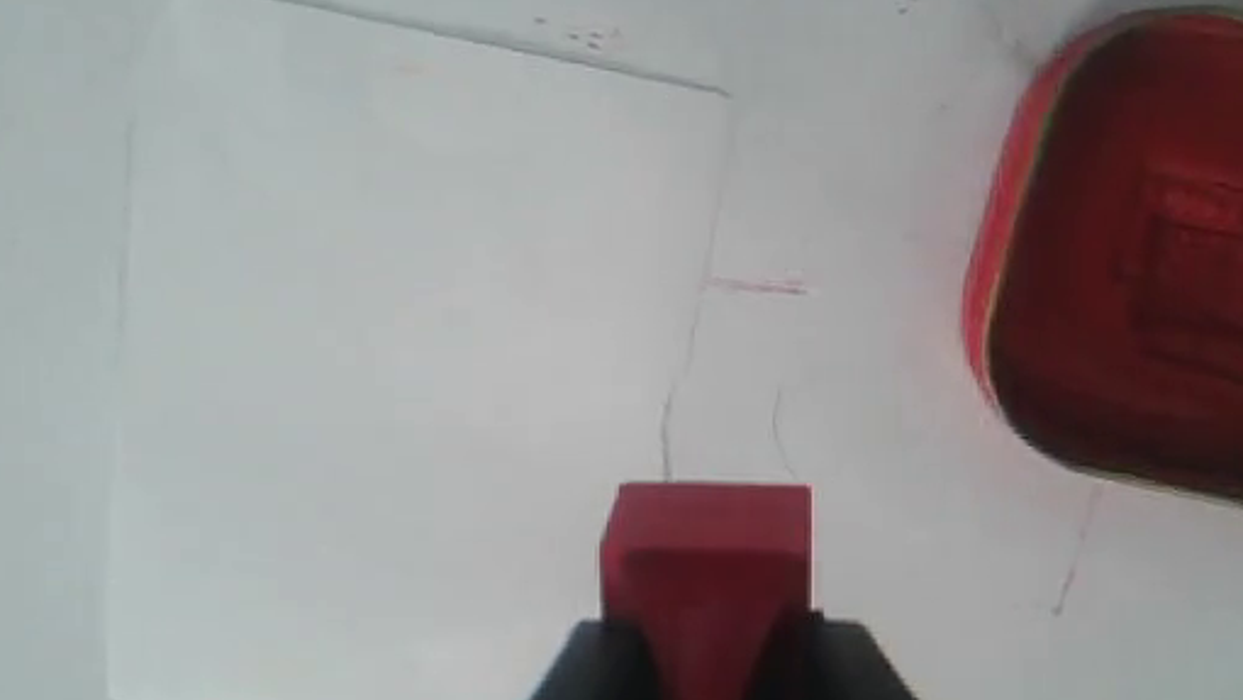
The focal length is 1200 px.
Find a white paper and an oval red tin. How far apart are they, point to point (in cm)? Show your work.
White paper: at (417, 259), depth ≈ 22.9 cm
Oval red tin: at (1229, 274), depth ≈ 22.7 cm
Offset in the image plane ≈ 15.3 cm
Depth offset = 22.9 − 22.7 = 0.2 cm
Distance = √(offset in the image plane² + depth offset²) = √(15.3² + 0.2²) = 15.3 cm
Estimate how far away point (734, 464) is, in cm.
24.0
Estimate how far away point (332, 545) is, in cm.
24.3
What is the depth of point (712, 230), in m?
0.229
